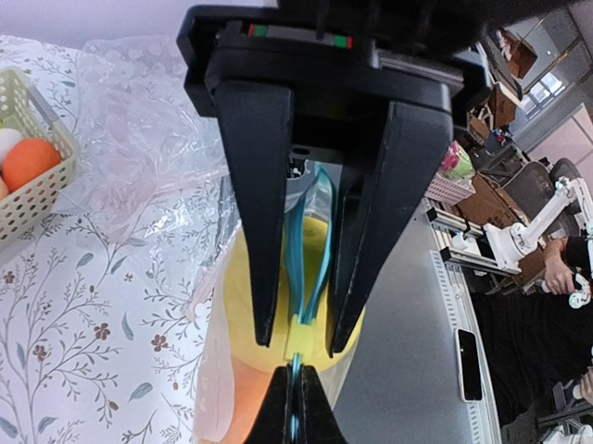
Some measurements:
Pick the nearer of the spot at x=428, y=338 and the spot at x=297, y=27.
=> the spot at x=297, y=27
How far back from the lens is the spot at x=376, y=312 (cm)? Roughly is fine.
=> 48 cm
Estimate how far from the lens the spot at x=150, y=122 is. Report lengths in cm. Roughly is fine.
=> 43 cm
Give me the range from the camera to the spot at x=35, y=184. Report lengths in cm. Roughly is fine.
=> 24 cm
